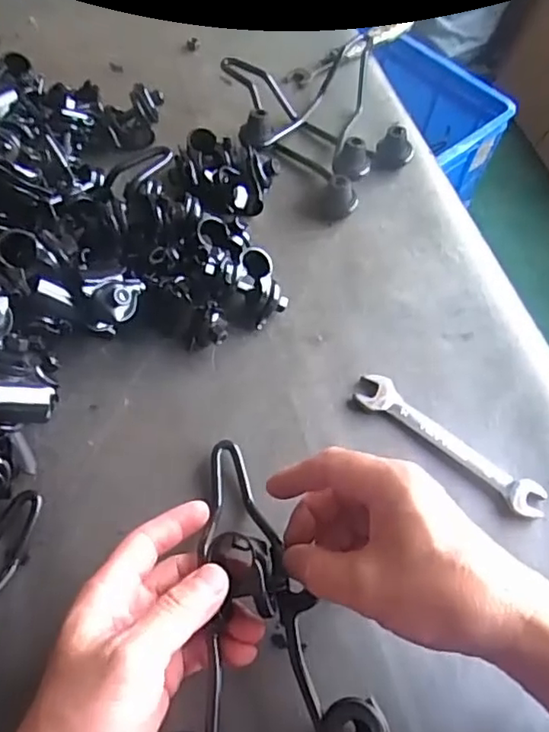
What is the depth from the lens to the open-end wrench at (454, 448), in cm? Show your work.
Edges: (359, 381), (539, 504)
Actual size across the line of sight: about 15.3 cm
Apparent size = sqrt((539 - 359)^2 + (504 - 381)^2) = 218 px
Focal length: about 600 px
Distance from the camera = focal length * actual size / apparent size = 600 * 15.3 / 218 = 42.1 cm
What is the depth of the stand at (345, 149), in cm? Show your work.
Edges: (221, 61), (411, 158)
Actual size across the line of sight: about 20.3 cm
Apparent size = sqrt((411 - 221)^2 + (158 - 61)^2) = 213 px
Distance from the camera = focal length * actual size / apparent size = 600 * 20.3 / 213 = 57.2 cm
